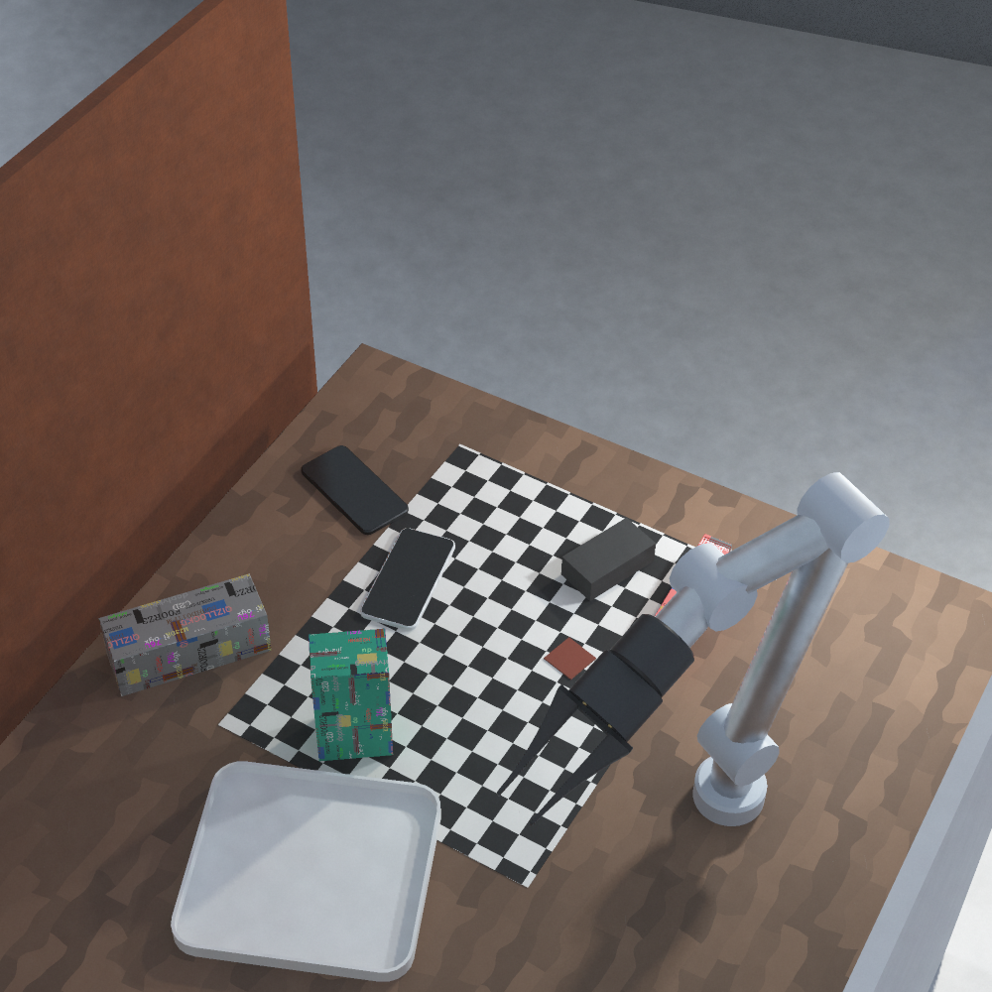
Give me the depth of the block at pixel (608, 558).
Options: 2.36 meters | 5.15 meters
2.36 meters
From the camera's point of view, which is nearer: the spot at pixel (453, 965) or the phone at pixel (408, 579)?
Options: the phone at pixel (408, 579) | the spot at pixel (453, 965)
the spot at pixel (453, 965)
Which is farther out, the spot at pixel (824, 463) or the spot at pixel (727, 812)?
Options: the spot at pixel (824, 463) | the spot at pixel (727, 812)
the spot at pixel (824, 463)
Who's closer to the camera, the spot at pixel (152, 667) or the spot at pixel (276, 287)?
Options: the spot at pixel (152, 667) | the spot at pixel (276, 287)
the spot at pixel (152, 667)
